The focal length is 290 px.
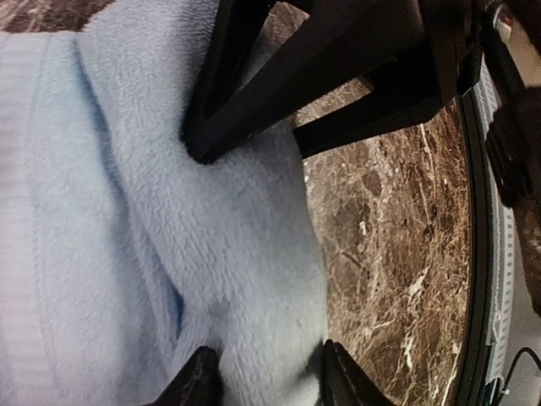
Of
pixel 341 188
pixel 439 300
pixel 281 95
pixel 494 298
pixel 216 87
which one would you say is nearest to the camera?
pixel 281 95

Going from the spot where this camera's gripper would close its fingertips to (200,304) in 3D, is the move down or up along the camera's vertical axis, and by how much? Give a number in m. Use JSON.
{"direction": "up", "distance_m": 0.022}

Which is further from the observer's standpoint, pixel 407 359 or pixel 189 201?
pixel 407 359

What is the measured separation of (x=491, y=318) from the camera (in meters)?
0.217

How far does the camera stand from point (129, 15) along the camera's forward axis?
97 mm

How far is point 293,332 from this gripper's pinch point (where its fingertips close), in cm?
1.8

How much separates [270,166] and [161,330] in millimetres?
77

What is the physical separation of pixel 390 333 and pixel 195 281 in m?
0.138

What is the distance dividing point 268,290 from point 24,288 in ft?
0.323

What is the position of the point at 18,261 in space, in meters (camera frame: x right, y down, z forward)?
(-0.099, 0.023, 0.086)

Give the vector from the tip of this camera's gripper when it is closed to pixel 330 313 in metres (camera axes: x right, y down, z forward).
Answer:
(0.033, 0.004, 0.053)

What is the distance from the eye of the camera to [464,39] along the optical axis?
0.204 ft

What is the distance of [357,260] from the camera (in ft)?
0.513

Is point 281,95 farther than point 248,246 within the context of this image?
No

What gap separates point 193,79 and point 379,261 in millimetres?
141

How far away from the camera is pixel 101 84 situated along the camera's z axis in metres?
0.099

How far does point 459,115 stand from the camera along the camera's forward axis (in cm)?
23.2

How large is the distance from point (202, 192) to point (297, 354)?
0.060 m

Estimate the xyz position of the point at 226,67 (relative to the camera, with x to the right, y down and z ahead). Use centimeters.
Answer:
(-1.2, -4.4, 8.6)

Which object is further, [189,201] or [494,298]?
[494,298]

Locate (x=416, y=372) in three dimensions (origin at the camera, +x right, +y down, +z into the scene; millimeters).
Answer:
(113, 124, 169)

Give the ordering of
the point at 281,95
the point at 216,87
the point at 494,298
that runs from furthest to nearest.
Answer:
the point at 494,298
the point at 216,87
the point at 281,95

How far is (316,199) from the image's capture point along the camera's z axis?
0.150 meters

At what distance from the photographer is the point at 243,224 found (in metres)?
0.091

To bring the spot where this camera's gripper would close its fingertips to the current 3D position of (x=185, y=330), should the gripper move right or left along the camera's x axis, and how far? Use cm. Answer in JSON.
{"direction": "left", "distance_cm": 2.9}

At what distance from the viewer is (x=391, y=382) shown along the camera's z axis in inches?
6.23

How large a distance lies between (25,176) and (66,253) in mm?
37
